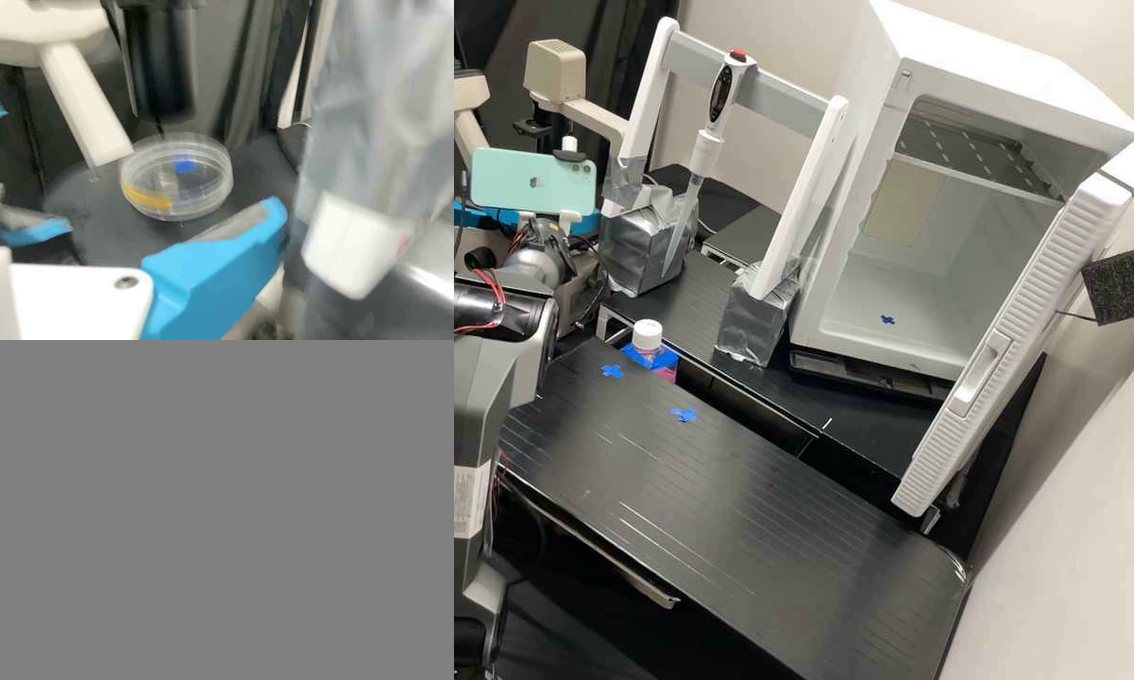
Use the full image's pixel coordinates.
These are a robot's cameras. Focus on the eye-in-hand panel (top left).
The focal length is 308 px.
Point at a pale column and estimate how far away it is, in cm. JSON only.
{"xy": [86, 106], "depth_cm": 33.0}
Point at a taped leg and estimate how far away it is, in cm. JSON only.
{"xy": [380, 120], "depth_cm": 7.9}
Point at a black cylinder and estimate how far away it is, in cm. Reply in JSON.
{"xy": [157, 67], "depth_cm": 19.3}
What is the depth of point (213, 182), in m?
0.267
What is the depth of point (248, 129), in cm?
112.3
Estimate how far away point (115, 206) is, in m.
0.256
